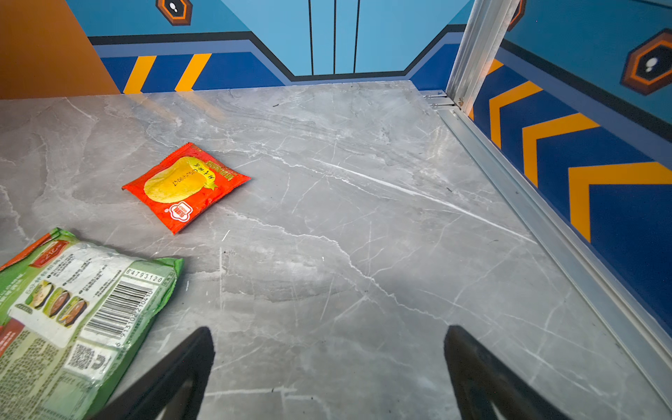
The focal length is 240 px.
I need to know whether the green packet at 82,296 is less than 400 mm from the hand's fingertips. Reply YES or NO. Answer: YES
Robot self-check: advance 300 mm in gripper direction; still short of the red snack packet at 190,180? Reply YES or NO. Answer: NO
How far to the side of the end effector does the red snack packet at 190,180 lie in mm? Use signs: + is right. Answer: -143
